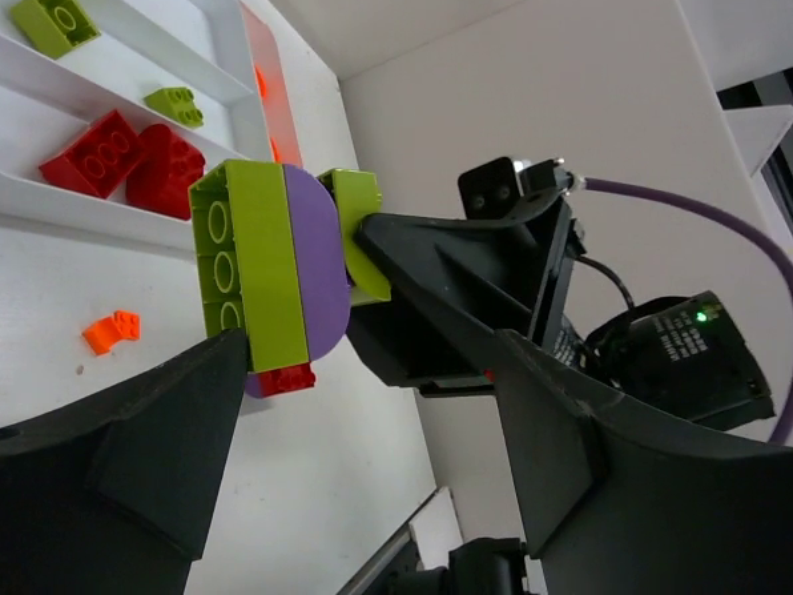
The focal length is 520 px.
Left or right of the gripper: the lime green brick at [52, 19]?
Left.
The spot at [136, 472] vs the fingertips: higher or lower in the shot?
Lower.
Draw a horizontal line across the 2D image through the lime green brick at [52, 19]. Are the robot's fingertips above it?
No.
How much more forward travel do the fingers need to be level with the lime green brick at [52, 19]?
~22.7 centimetres.
